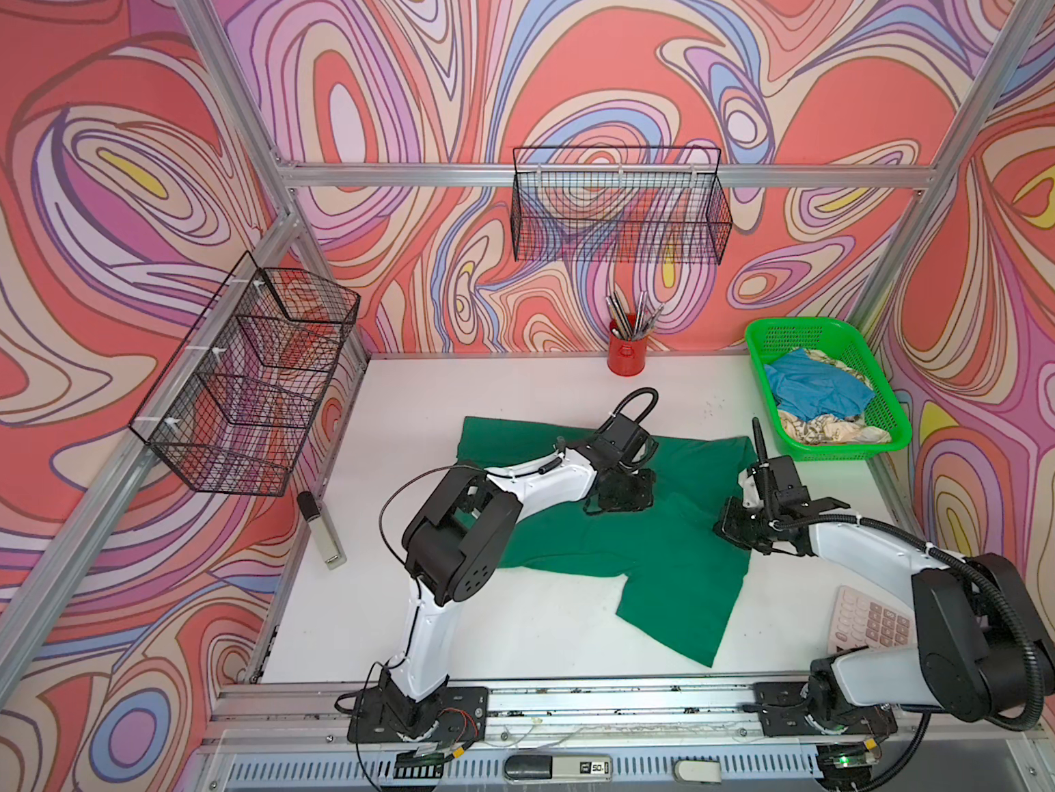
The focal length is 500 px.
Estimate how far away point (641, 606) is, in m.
0.85
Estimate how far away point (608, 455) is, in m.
0.77
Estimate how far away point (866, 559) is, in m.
0.56
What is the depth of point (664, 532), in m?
0.93
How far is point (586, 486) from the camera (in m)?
0.69
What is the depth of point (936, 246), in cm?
97.1
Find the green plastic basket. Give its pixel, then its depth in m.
(827, 390), 1.087 m
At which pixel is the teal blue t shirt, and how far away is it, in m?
(803, 386), 1.110 m
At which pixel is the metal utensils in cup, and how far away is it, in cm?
(629, 326), 117.6 cm
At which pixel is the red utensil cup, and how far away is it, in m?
(626, 357), 1.163 m
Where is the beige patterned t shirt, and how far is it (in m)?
(820, 430), 1.043 m
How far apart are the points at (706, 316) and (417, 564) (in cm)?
90.2
